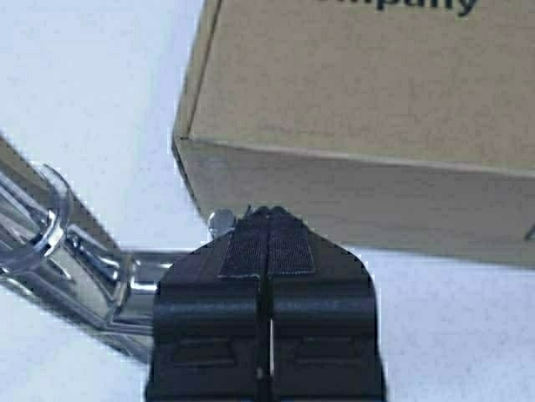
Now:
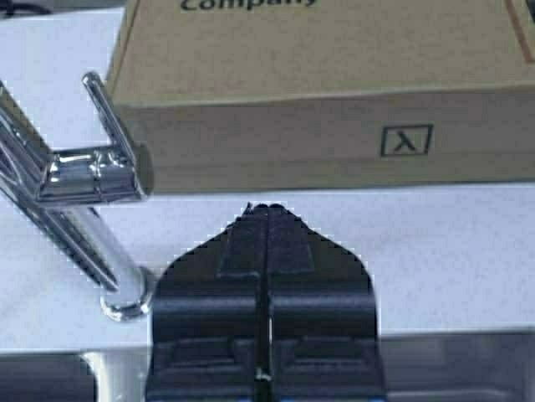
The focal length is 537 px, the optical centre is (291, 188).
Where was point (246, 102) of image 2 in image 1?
[375, 159]
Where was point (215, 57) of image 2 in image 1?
[332, 80]
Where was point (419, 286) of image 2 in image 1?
out of view
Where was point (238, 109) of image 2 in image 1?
[361, 164]
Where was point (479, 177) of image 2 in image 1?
out of view
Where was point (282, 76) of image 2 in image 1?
[426, 126]
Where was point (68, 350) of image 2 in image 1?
out of view
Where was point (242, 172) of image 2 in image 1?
[336, 220]
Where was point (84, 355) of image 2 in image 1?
out of view
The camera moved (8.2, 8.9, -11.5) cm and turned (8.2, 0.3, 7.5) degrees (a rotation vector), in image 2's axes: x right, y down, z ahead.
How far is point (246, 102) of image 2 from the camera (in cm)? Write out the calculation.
In image 1: (375, 159)
Lens distortion: small
Without the rotation = (375, 159) rotated by (-8.2, -0.3, -7.5) degrees = (373, 225)
Shift in x = 373 − 246 = 127 px
Pixels from centre = 373 − 291 = 82 px
Depth = (focal length × move right − pixels from centre × move ahead) ÷ shift = (537 × 8.2 − 82 × (-11.5)) ÷ 127 = (4403.4 − (-943)) ÷ 127 = 5346.4 ÷ 127 = 42.1 cm
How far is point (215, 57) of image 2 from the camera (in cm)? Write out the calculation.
In image 1: (332, 80)
Lens distortion: small
Without the rotation = (332, 80) rotated by (-8.2, -0.3, -7.5) degrees = (319, 154)
Shift in x = 319 − 215 = 104 px
Pixels from centre = 319 − 291 = 28 px
Depth = (focal length × move right − pixels from centre × move ahead) ÷ shift = (537 × 8.2 − 28 × (-11.5)) ÷ 104 = (4403.4 − (-322)) ÷ 104 = 4725.4 ÷ 104 = 45.4 cm
